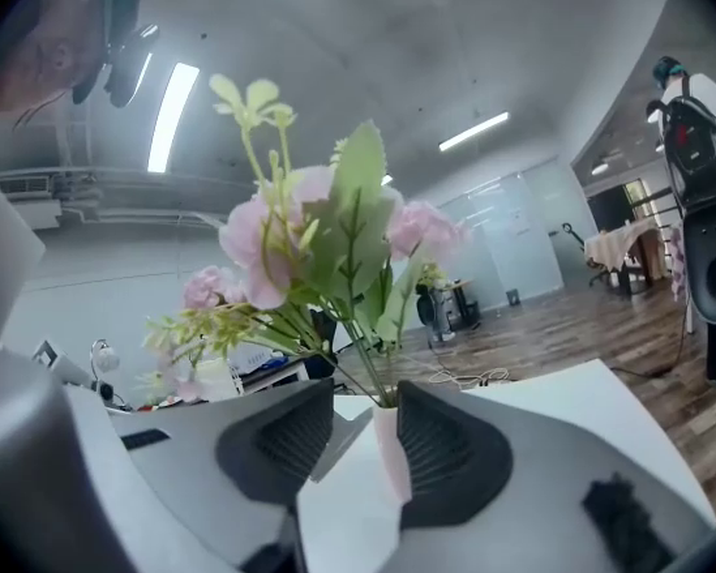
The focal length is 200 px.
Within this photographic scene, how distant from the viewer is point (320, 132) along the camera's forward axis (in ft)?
9.159

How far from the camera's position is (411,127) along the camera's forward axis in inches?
118.60

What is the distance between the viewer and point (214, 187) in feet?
9.015

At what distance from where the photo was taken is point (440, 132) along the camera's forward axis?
3163 millimetres

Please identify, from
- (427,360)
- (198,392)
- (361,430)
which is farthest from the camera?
(427,360)

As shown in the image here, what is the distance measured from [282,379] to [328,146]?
3.723m

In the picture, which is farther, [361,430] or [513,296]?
[513,296]

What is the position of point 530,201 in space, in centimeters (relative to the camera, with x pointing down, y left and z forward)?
(-163.4, -331.0, 284.6)

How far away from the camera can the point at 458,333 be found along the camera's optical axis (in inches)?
116.13

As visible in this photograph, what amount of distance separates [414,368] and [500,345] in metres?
1.053

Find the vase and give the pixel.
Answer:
(390,457)

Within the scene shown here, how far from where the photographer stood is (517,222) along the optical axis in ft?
9.968

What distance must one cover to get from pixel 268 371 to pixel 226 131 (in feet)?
10.875

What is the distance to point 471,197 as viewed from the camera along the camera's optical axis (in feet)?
11.391

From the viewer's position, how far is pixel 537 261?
2.882 m

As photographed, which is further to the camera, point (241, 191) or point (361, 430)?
point (241, 191)

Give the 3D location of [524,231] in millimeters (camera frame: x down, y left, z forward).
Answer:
(-1040, -3179, 2971)

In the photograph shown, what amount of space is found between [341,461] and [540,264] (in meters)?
4.386
